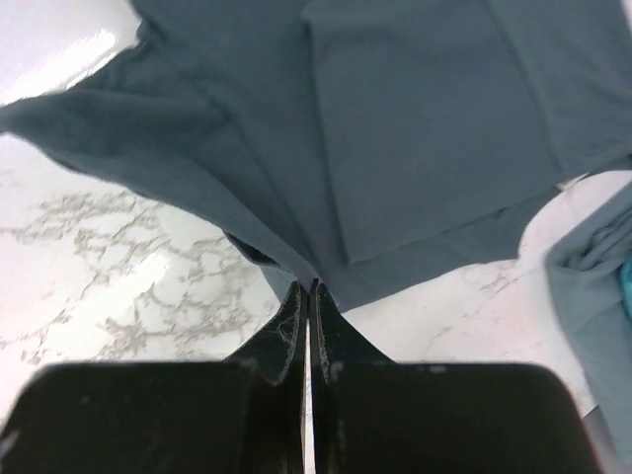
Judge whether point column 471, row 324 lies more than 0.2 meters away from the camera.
yep
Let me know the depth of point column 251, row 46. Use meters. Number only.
0.248
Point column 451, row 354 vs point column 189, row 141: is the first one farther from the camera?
yep
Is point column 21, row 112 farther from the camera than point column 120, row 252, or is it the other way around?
point column 120, row 252
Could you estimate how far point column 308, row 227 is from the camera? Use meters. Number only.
0.282
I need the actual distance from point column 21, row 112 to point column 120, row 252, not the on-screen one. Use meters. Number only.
0.096
